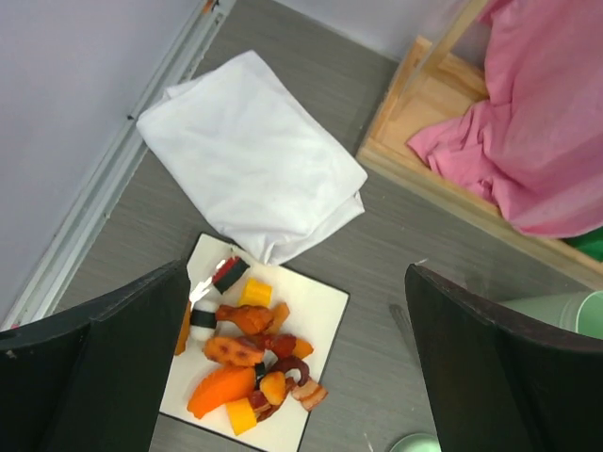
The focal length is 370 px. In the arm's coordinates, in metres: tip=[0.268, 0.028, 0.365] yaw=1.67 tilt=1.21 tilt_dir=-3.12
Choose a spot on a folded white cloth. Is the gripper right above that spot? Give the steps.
Folded white cloth: pixel (251, 155)
Where the gripper would land: (245, 319)
Offset right in the picture ≈ -0.002 m
Offset up in the picture ≈ 0.230 m
Picture right, in the arm's axes = (cos(yaw), sin(yaw)) = (cos(1.67), sin(1.67)) = (-0.099, 0.995)
Picture up, in the arm's axes = (-sin(yaw), cos(yaw)) = (-0.995, -0.099)
Move = offset right · picture right + offset up · picture up = -0.002 · (-0.099, 0.995) + 0.230 · (-0.995, -0.099) = (-0.229, -0.025) m
Target = tip + move = (0.268, 0.028) + (-0.229, -0.025) = (0.039, 0.003) m
Distance to move = √((-0.229)² + (-0.025)²) = 0.230 m
Lined up (within 0.02 m)? 0.230 ≥ 0.02, so no
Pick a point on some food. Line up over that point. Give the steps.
Food: pixel (248, 355)
Where the gripper would land: (245, 319)
Offset right in the picture ≈ 0.005 m
Offset up in the picture ≈ -0.039 m
Picture right, in the arm's axes = (cos(yaw), sin(yaw)) = (cos(1.67), sin(1.67)) = (-0.099, 0.995)
Picture up, in the arm's axes = (-sin(yaw), cos(yaw)) = (-0.995, -0.099)
Move = offset right · picture right + offset up · picture up = 0.005 · (-0.099, 0.995) + (-0.039) · (-0.995, -0.099) = (0.038, 0.009) m
Target = tip + move = (0.268, 0.028) + (0.038, 0.009) = (0.306, 0.037) m
Distance to move = √(0.038² + 0.009²) = 0.039 m
Already lined up (within 0.02 m)? 0.039 ≥ 0.02, so no
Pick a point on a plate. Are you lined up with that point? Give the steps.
Plate: pixel (318, 305)
Where the gripper would land: (245, 319)
Offset right in the picture ≈ 0.098 m
Offset up in the picture ≈ 0.023 m
Picture right, in the arm's axes = (cos(yaw), sin(yaw)) = (cos(1.67), sin(1.67)) = (-0.099, 0.995)
Picture up, in the arm's axes = (-sin(yaw), cos(yaw)) = (-0.995, -0.099)
Move = offset right · picture right + offset up · picture up = 0.098 · (-0.099, 0.995) + 0.023 · (-0.995, -0.099) = (-0.033, 0.095) m
Target = tip + move = (0.268, 0.028) + (-0.033, 0.095) = (0.235, 0.123) m
Distance to move = √((-0.033)² + 0.095²) = 0.101 m
Lined up (within 0.02 m)? 0.101 ≥ 0.02, so no
